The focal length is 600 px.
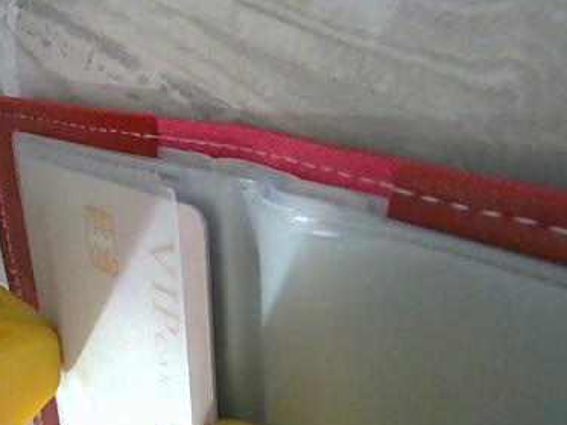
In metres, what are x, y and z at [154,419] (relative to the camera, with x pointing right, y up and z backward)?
(-0.023, -0.037, -0.103)

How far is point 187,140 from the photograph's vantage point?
87mm

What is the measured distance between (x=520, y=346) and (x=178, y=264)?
0.046 meters

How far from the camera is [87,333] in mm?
112

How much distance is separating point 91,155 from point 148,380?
4.0 centimetres

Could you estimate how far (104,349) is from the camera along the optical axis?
10.8cm

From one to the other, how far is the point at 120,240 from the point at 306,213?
3.7 cm

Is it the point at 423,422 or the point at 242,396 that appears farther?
the point at 242,396

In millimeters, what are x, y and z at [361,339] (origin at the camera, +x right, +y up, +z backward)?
(9, -15, -72)

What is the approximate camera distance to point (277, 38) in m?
0.076

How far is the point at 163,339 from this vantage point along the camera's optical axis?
93 millimetres

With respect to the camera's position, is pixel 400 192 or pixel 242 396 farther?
pixel 242 396

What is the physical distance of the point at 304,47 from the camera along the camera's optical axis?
7.3cm

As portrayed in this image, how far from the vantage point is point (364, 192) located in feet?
0.230

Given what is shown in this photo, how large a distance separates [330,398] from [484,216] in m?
0.032

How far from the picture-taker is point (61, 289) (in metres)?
0.115

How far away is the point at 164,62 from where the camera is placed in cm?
9.0

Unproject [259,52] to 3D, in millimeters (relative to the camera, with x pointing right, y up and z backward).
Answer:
(-3, 21, -78)

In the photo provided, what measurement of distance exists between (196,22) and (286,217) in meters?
0.032

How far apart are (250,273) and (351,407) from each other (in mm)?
22

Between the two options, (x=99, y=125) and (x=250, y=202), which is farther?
(x=99, y=125)
